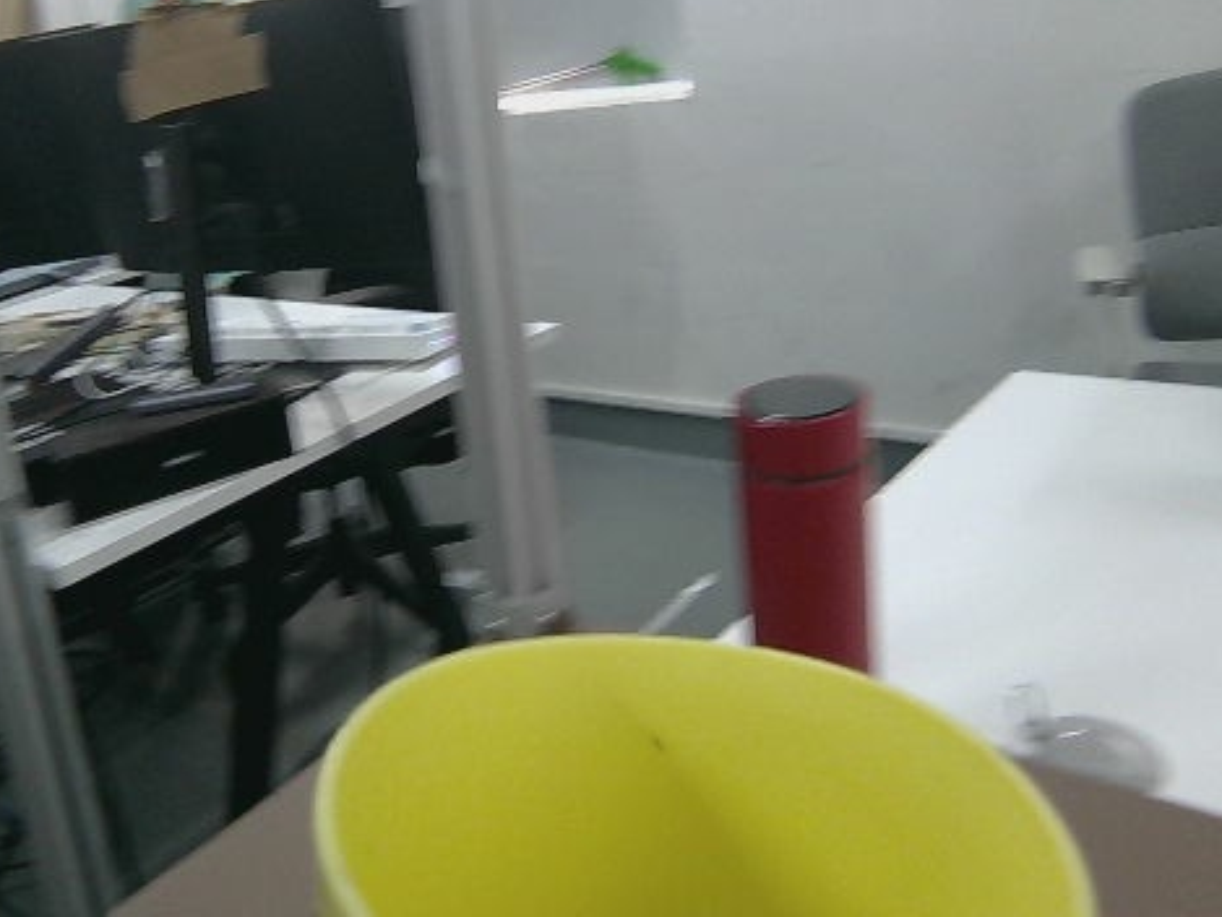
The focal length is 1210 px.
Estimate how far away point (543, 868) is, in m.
0.151
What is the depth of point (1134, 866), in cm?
41.8
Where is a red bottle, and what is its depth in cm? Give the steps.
Position in the image: (806, 420)
Edge pixels: (746, 526), (863, 522)
Size in pixels = √((863 - 746)² + (526 - 522)²) = 117 px
Real size ≈ 5.7 cm
Depth = focal length · real size / size in pixels = 1210 · 5.7 / 117 = 58.9 cm
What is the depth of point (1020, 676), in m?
0.694
